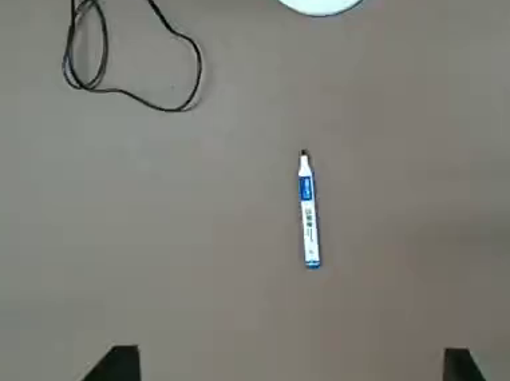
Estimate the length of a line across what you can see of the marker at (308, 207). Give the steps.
Physical span ≈ 13.5 cm
Opposite edges: (304, 150), (313, 267)
Span in the image = √((313 − 304)² + (267 − 150)²) = 117 px
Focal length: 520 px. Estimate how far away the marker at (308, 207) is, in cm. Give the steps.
Distance = focal length × physical span / span in the image = 520 × 13.5 / 117 = 60.0 cm
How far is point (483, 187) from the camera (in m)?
0.591
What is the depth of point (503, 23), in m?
0.574
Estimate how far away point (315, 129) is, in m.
0.597
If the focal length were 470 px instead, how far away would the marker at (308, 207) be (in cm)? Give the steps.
Distance = focal length × physical span / span in the image = 470 × 13.5 / 117 = 54.2 cm
